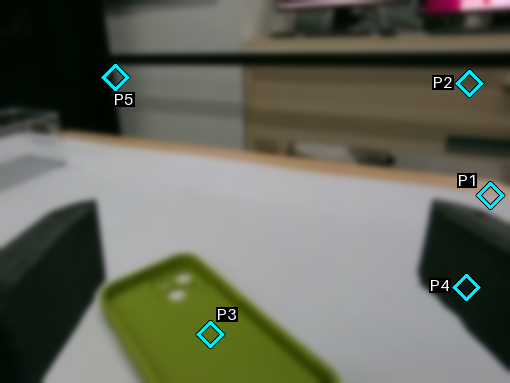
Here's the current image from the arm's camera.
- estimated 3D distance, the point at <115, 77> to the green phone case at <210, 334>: 73 inches
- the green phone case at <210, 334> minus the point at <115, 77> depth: -62 inches
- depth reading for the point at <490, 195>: 15 inches
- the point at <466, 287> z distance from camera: 3 inches
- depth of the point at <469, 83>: 49 inches
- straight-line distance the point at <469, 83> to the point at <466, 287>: 56 inches
